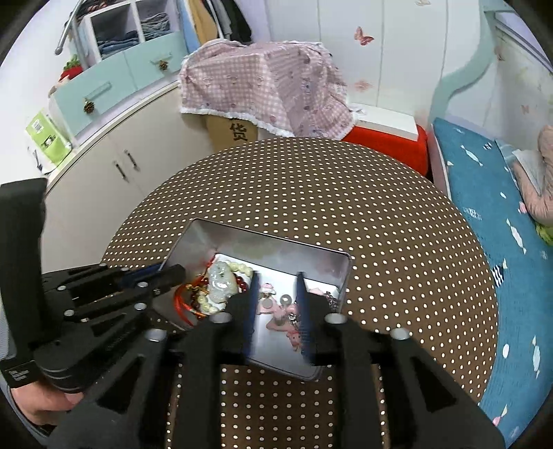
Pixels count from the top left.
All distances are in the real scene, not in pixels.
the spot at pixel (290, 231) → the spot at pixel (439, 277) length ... 18.6cm.
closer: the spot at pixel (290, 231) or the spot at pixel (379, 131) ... The spot at pixel (290, 231).
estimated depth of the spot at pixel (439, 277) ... 18.2cm.
